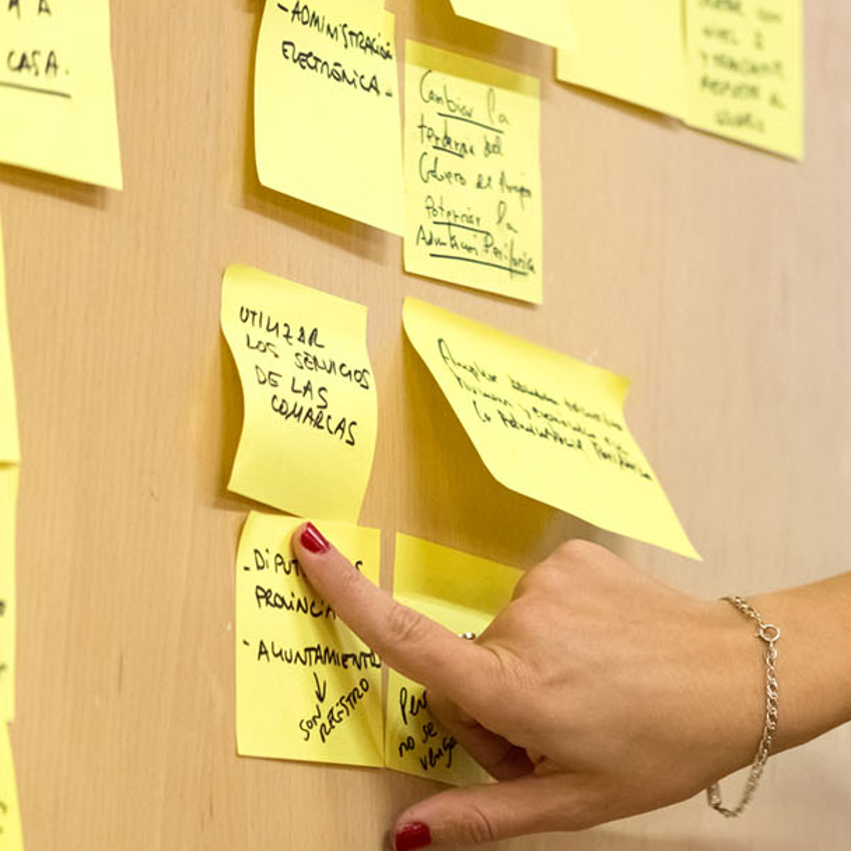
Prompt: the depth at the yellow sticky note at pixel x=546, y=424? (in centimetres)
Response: 84.0 centimetres

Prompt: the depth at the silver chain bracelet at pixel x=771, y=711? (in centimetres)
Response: 80.0 centimetres

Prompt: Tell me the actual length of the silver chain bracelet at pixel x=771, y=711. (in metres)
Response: 0.055 metres

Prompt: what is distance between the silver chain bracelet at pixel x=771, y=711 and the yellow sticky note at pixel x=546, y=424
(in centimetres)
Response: 11.1 centimetres

